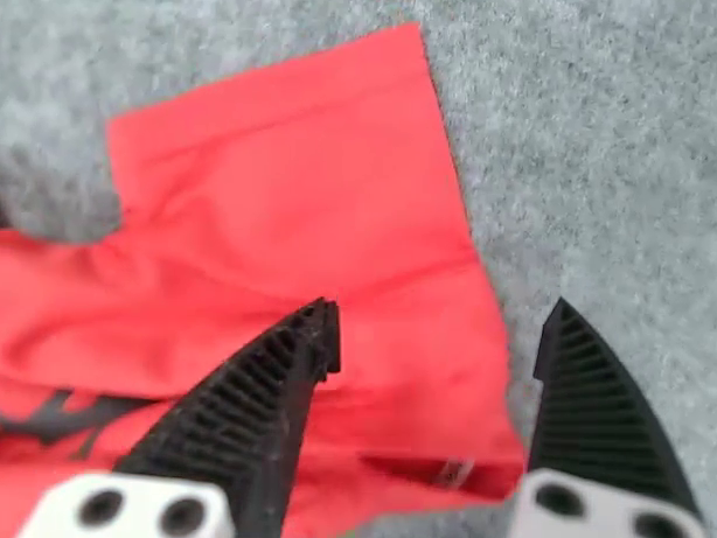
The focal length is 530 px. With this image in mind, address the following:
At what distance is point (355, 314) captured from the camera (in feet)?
0.677

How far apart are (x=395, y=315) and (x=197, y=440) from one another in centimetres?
12.5

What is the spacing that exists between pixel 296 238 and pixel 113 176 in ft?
0.221

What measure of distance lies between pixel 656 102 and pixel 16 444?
0.897 feet

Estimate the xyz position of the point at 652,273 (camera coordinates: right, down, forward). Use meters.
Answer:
(0.119, 0.002, 0.217)

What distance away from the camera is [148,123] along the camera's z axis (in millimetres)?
182

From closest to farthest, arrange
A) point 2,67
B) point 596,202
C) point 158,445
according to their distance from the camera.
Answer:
1. point 158,445
2. point 2,67
3. point 596,202

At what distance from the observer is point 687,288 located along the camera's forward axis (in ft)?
0.724

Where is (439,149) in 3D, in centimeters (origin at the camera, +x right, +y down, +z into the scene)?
(3.0, -4.4, 19.4)

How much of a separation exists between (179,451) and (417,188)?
0.135 m

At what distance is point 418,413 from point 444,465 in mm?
24

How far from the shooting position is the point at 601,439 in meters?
0.087

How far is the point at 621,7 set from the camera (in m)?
0.189

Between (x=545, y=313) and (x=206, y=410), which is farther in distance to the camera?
(x=545, y=313)

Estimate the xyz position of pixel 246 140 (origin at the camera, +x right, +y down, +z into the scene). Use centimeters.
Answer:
(-3.9, -4.5, 18.6)

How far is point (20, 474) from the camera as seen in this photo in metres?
0.193

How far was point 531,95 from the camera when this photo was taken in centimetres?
19.4

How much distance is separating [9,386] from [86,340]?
0.123 feet

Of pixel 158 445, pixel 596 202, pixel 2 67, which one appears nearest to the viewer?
pixel 158 445

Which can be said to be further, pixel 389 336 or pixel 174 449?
pixel 389 336

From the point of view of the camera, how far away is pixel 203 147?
18.6 centimetres

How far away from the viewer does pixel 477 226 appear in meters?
0.204
